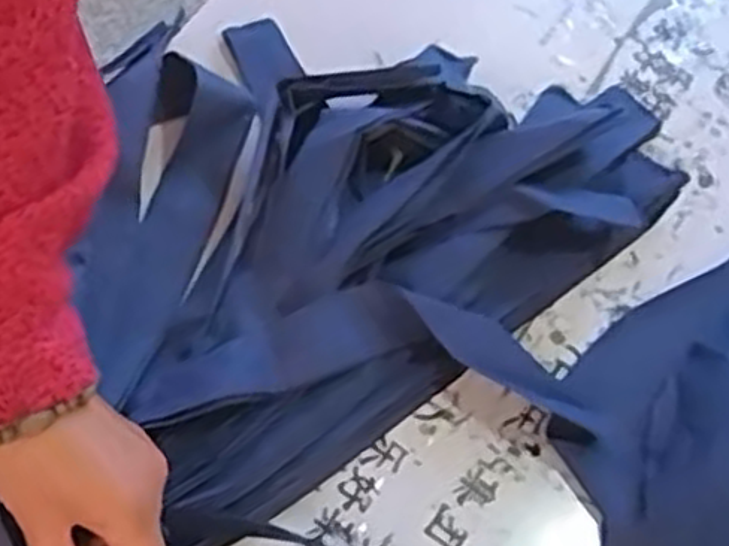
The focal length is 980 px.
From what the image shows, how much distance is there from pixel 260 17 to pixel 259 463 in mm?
355

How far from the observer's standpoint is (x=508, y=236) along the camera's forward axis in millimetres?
623

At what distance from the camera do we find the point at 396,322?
0.590m

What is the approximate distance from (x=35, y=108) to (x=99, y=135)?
57mm

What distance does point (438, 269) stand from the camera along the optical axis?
607mm

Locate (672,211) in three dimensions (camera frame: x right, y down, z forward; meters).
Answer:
(0.201, -0.039, 0.684)

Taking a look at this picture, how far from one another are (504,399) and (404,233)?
0.114m

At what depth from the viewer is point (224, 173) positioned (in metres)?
0.631

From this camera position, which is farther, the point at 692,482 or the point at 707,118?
the point at 707,118

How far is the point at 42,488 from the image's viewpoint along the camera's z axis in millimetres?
395

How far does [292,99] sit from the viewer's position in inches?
24.99

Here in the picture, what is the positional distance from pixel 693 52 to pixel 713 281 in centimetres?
19.4

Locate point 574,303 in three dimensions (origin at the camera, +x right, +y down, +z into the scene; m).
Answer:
(0.130, 0.021, 0.638)

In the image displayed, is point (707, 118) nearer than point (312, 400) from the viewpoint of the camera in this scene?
No

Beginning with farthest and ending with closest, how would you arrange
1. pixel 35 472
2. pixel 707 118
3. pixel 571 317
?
1. pixel 707 118
2. pixel 571 317
3. pixel 35 472

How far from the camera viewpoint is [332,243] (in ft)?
1.908

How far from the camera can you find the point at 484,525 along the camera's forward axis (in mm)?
553

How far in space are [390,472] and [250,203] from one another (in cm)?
18.9

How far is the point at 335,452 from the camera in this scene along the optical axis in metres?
0.543

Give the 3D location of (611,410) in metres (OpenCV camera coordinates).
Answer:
(0.144, 0.082, 0.594)

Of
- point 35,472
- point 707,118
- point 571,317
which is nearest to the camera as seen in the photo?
point 35,472

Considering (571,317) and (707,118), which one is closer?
(571,317)

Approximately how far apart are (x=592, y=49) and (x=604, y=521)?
0.353 metres
